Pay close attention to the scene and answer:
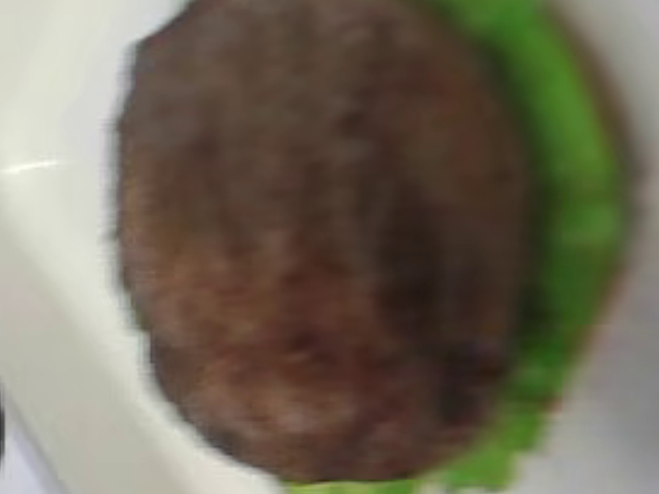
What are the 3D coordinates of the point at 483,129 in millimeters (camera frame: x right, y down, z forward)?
(25, -19, 189)

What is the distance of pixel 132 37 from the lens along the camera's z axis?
292 millimetres

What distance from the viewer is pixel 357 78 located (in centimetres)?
18.5

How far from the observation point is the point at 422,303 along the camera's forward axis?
18.0 centimetres

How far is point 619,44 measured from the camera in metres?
0.200

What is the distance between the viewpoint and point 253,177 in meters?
0.188

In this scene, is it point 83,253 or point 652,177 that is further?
point 83,253

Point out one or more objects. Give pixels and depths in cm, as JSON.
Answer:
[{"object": "brown meat patty", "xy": [325, 216], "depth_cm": 18.1}]

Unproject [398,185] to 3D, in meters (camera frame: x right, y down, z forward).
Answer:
(0.011, -0.009, 0.181)

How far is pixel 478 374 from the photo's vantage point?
0.187 m

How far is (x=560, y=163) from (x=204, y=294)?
62 millimetres

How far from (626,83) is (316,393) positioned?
7.5 cm

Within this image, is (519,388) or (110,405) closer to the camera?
(519,388)

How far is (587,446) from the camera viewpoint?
22.3 cm

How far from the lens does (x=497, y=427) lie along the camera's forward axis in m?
0.211

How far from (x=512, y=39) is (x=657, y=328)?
57 millimetres

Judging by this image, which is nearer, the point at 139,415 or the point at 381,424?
the point at 381,424

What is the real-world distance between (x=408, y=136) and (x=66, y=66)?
15.7 cm
